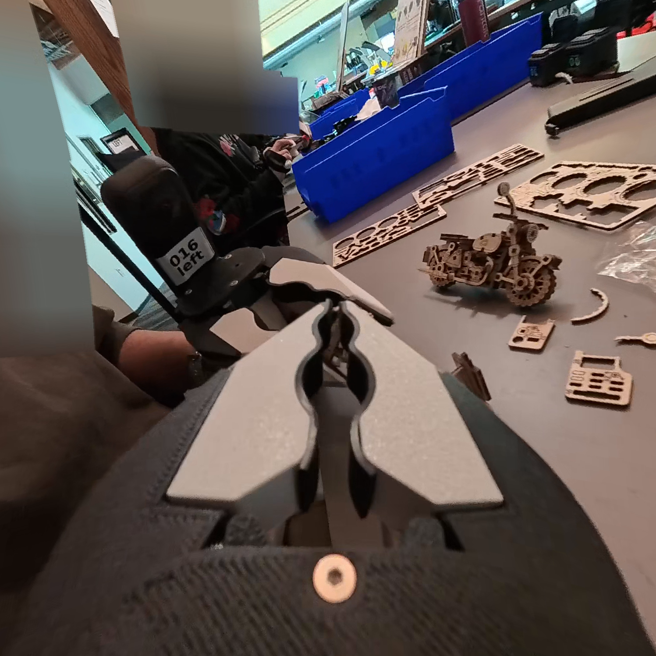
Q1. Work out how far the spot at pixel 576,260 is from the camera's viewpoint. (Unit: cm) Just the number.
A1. 27.9

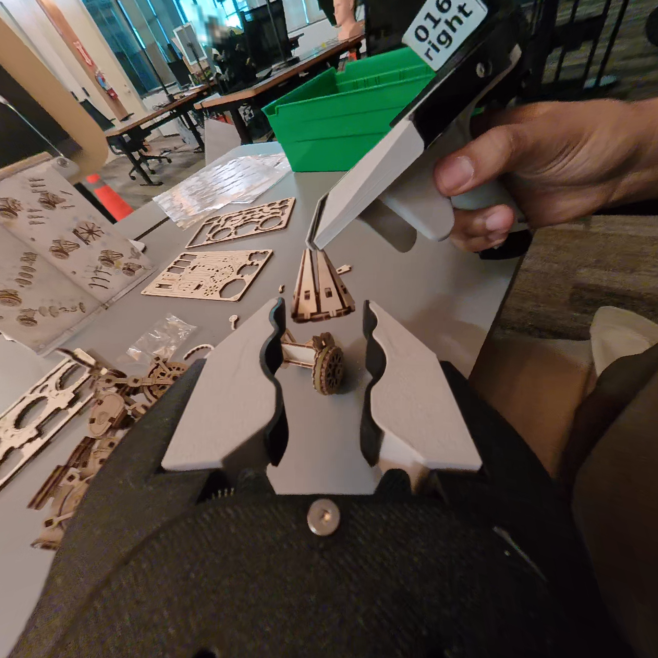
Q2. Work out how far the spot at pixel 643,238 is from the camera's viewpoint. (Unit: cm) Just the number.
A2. 109.5

